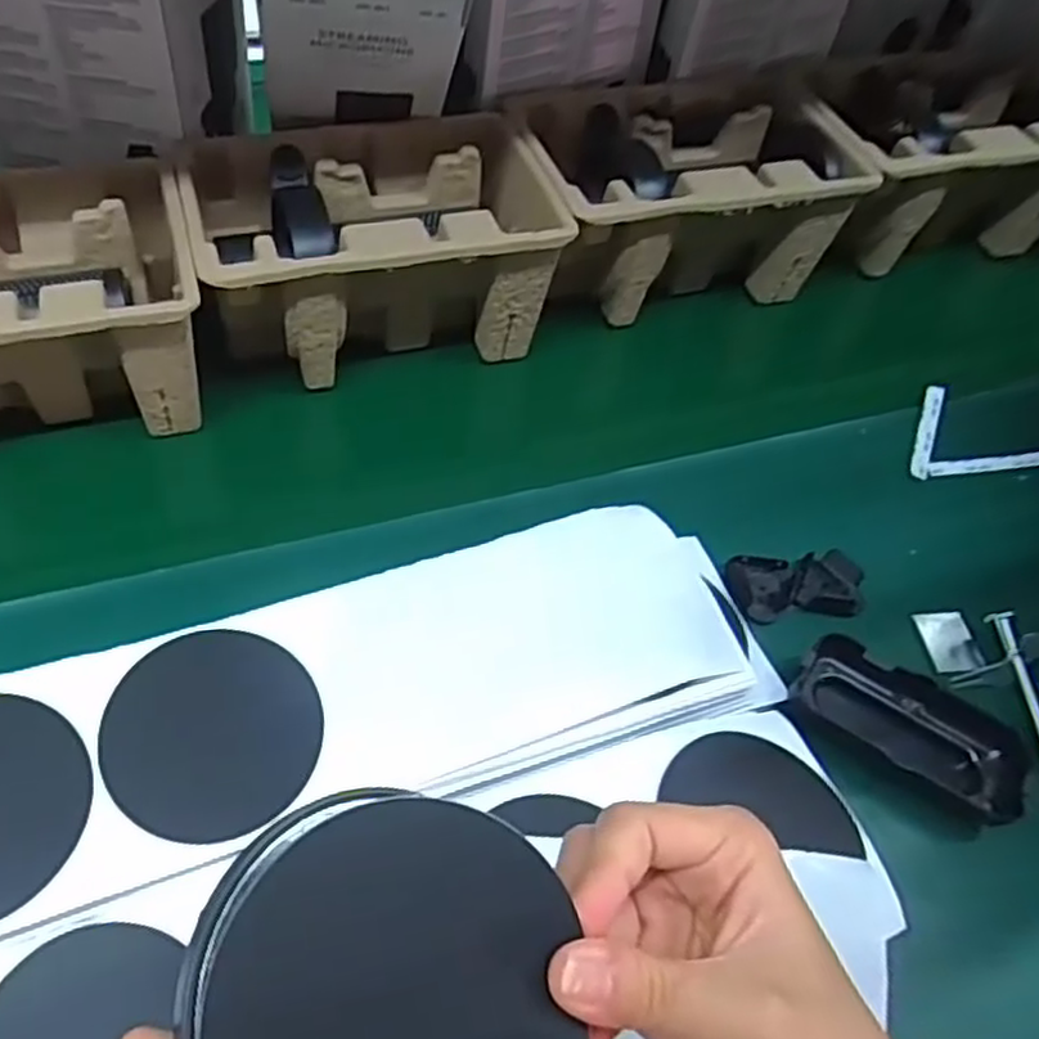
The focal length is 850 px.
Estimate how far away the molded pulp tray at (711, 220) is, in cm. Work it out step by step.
Edges: (548, 176), (882, 176)
True size: about 24.4 cm
Apparent size = 882 - 548 = 334 px
Depth = focal length * true size / apparent size = 850 * 24.4 / 334 = 62.1 cm
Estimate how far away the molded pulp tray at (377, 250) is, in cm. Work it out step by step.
Edges: (185, 229), (577, 229)
True size: about 26.0 cm
Apparent size = 577 - 185 = 392 px
Depth = focal length * true size / apparent size = 850 * 26.0 / 392 = 56.4 cm
